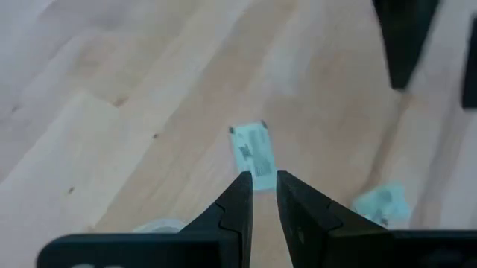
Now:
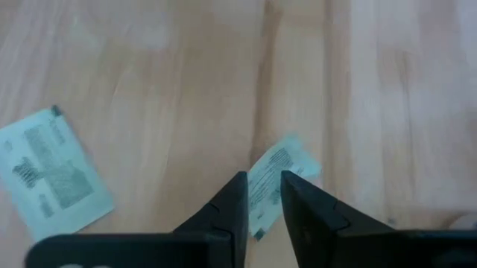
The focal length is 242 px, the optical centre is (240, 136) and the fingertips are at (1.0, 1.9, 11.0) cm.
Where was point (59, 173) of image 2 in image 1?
[259, 158]
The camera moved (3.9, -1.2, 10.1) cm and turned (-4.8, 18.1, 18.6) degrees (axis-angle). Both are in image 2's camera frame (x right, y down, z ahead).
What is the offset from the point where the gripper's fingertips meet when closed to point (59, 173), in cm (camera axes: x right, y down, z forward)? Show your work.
Same point in image 1: (259, 158)
Lens distortion: small
Corrected for the turn = (259, 158) rotated by (4.8, -18.1, -18.6) degrees = (186, 143)
Parallax in x = 186 − 59 = 127 px
Pixels from centre = 186 − 240 = -54 px
Depth = (focal length × move right − pixels from centre × move ahead) / parallax = (242 × 3.9 − (-54) × 10.1) / 127 = (943.8 − (-545.4)) / 127 = 1489.2 / 127 = 11.7 cm
Right of the camera = (x − centre x) × depth / focal length = (59 − 240) × 11.7 / 242 = -8.8 cm
Down from the camera = (y − centre y) × depth / focal length = (173 − 136) × 11.7 / 242 = 1.8 cm
Offset = (right, down, depth) − fingertips = (-8.8, 1.8, 11.7) − (1.0, 1.9, 11.0) = (-9.8, -0.1, 0.7) cm
Between the fingers? no
